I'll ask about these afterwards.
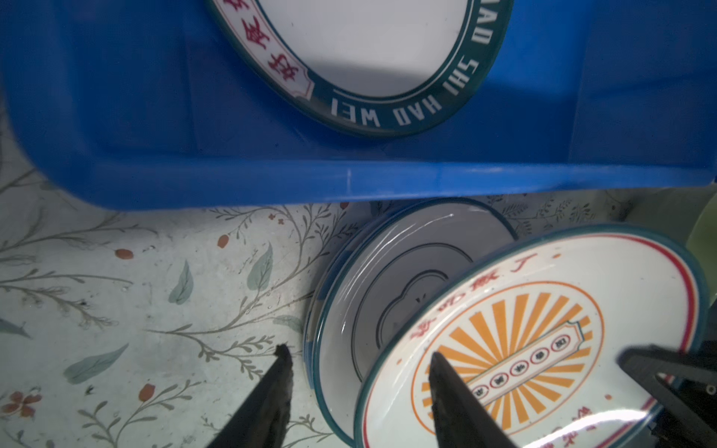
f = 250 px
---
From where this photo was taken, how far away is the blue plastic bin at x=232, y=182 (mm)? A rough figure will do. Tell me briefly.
68 millimeters.
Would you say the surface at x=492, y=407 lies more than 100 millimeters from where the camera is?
yes
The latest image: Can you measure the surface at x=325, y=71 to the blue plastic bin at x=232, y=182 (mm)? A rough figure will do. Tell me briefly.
approx 110 millimeters
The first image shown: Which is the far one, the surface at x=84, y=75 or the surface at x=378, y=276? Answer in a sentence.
The surface at x=378, y=276 is further.
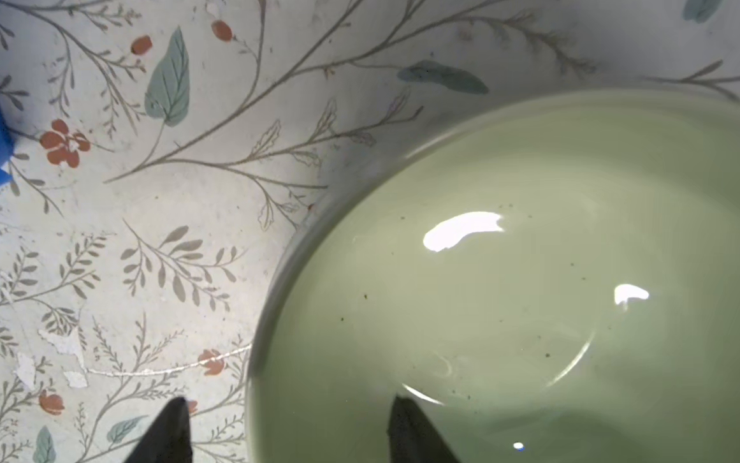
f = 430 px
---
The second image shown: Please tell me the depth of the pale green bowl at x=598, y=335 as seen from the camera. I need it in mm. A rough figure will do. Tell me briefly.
Looks like 169 millimeters.
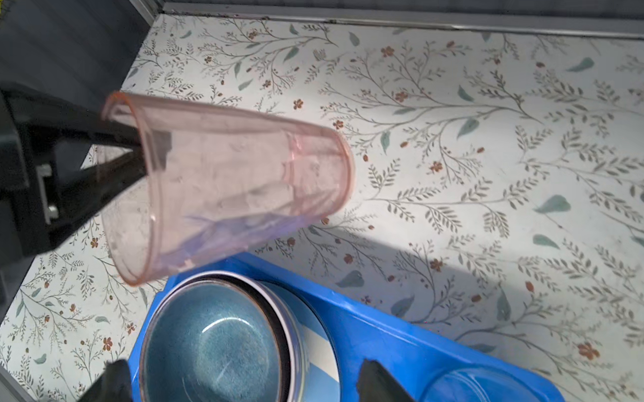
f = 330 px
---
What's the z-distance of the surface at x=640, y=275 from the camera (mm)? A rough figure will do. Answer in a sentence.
It's roughly 395 millimeters from the lens.
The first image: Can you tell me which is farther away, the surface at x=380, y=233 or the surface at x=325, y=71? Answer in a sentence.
The surface at x=380, y=233, it's more distant.
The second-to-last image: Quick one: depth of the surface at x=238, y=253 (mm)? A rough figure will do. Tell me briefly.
Close to 168 millimeters.
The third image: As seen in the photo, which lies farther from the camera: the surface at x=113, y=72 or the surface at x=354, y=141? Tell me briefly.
The surface at x=113, y=72, I'd say.
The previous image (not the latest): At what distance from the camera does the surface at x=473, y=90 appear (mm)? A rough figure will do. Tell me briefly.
Looks like 155 millimeters.
